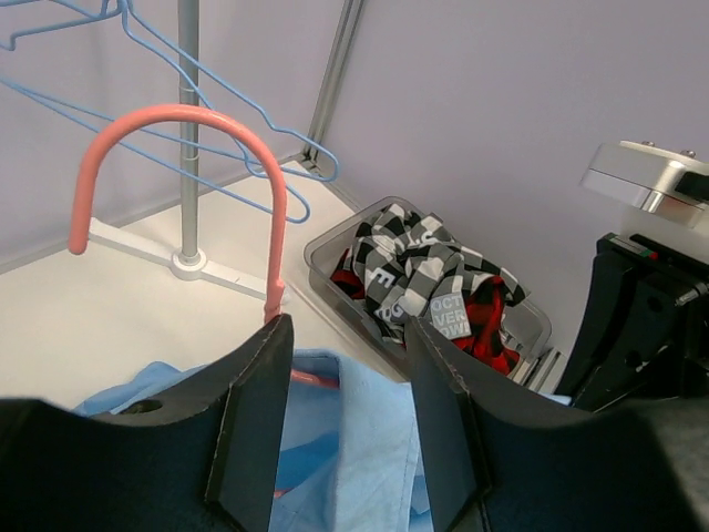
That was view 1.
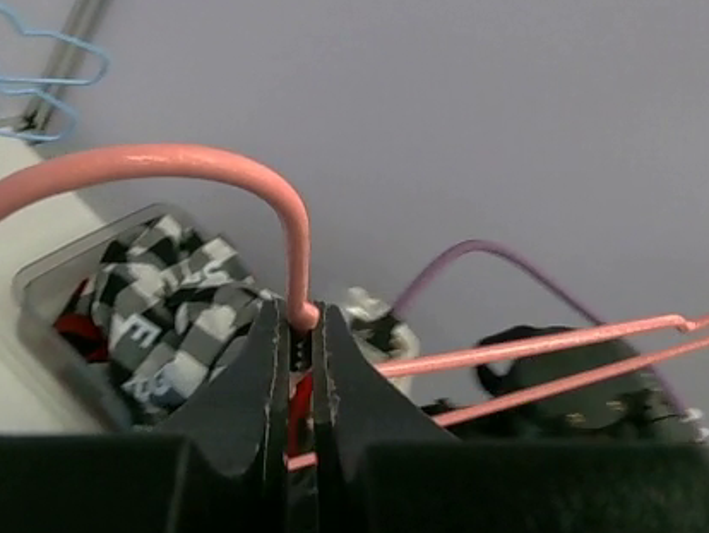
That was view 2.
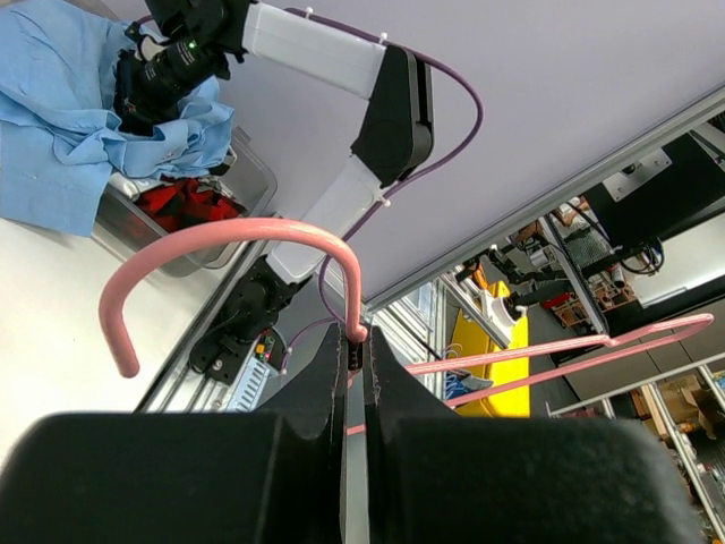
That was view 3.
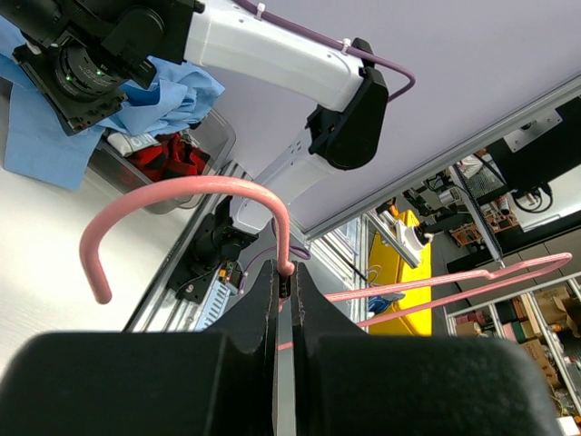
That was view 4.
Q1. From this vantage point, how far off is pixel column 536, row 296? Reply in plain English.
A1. 134.3 in.

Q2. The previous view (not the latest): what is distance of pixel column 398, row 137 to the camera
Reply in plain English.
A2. 17.7 in.

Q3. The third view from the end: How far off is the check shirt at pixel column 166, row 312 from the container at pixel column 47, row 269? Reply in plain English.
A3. Somewhere around 5.6 in.

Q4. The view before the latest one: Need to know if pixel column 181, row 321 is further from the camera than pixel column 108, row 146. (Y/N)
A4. Y.

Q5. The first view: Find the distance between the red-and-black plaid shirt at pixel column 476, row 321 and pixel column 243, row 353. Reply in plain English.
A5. I'd say 23.7 in.

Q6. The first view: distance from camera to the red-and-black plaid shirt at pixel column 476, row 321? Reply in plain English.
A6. The red-and-black plaid shirt at pixel column 476, row 321 sits about 26.2 in away.

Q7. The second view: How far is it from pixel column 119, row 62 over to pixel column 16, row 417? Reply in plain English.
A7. ~20.6 in

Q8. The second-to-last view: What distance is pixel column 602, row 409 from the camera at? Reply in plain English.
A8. About 145.2 in from the camera.

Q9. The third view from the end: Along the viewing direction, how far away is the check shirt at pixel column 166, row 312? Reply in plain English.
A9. It's 29.4 in away.

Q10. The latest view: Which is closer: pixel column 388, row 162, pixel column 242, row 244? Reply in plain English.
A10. That would be pixel column 242, row 244.

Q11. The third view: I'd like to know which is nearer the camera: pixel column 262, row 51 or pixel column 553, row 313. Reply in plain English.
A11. Pixel column 262, row 51 sits closer.

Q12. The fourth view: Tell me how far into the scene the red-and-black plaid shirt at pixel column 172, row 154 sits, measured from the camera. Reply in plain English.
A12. That's 24.0 in.

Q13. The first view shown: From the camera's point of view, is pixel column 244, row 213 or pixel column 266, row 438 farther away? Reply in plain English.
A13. My answer is pixel column 244, row 213.

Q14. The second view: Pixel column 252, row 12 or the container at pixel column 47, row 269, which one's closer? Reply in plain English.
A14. The container at pixel column 47, row 269 is the nearer one.

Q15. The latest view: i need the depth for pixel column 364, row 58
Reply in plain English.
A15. Looks like 15.7 in.

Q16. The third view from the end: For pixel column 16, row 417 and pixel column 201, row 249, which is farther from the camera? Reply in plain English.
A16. Pixel column 201, row 249.

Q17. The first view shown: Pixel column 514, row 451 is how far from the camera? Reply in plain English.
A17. 2.1 in.

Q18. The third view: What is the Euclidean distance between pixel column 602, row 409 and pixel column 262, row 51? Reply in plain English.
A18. I get 160.4 in.

